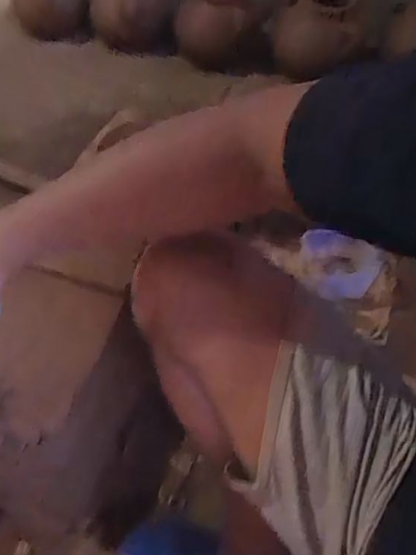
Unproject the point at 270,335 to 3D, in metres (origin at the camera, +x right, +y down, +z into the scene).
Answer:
(0.058, 0.056, 0.414)

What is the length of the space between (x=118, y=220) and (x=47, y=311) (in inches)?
11.85

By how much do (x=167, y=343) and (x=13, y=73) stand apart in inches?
45.79

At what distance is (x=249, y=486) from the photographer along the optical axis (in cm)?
42.4

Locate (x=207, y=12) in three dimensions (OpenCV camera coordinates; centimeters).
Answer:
(-1.0, -82.1, 142.5)

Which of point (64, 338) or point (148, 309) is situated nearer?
point (148, 309)

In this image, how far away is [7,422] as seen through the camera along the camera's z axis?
553mm

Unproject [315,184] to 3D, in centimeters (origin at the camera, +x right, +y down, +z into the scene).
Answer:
(8.1, -7.0, 35.0)

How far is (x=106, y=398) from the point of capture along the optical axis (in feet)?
2.159

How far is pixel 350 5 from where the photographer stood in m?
1.359

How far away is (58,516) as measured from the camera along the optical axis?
2.054ft

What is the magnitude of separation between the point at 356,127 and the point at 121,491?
0.626 metres

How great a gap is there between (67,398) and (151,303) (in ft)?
0.945

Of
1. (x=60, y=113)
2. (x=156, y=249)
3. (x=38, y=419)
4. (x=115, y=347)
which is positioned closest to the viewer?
(x=156, y=249)

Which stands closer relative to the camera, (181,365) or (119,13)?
(181,365)

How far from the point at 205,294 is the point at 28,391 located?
349mm

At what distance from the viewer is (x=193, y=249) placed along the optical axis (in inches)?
15.87

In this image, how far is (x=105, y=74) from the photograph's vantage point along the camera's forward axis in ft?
4.592

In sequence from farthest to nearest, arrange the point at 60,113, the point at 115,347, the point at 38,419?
the point at 60,113, the point at 115,347, the point at 38,419

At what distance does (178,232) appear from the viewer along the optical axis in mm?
396

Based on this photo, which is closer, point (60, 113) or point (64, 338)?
point (64, 338)

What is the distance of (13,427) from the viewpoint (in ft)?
1.817

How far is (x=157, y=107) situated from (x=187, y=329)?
122.7 centimetres
